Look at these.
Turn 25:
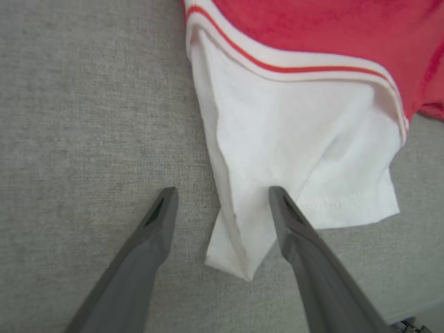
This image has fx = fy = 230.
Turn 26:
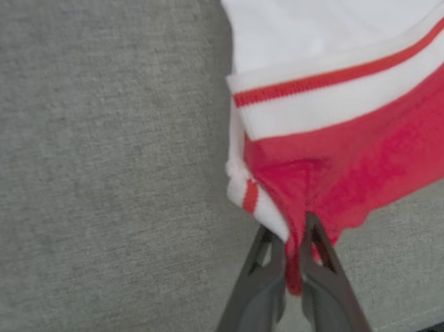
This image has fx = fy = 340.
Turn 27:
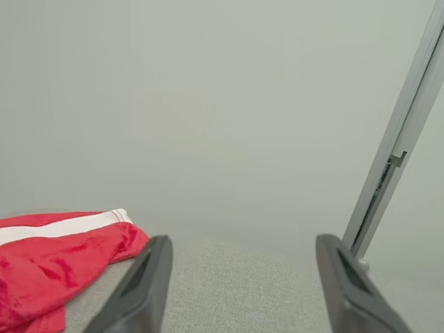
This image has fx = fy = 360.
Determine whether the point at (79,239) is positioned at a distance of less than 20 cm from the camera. no
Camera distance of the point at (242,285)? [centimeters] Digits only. 37.1
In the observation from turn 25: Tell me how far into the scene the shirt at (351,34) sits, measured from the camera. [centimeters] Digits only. 13.7
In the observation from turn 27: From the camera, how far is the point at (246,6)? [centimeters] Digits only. 69.3
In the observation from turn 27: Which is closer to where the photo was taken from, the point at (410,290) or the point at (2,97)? point at (410,290)
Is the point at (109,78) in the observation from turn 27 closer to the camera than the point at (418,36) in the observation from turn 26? no
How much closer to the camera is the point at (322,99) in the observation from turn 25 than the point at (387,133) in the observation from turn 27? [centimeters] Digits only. 59.6
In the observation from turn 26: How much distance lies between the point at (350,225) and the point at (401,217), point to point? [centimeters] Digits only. 3.0
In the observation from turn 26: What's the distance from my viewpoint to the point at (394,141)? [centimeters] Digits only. 12.9
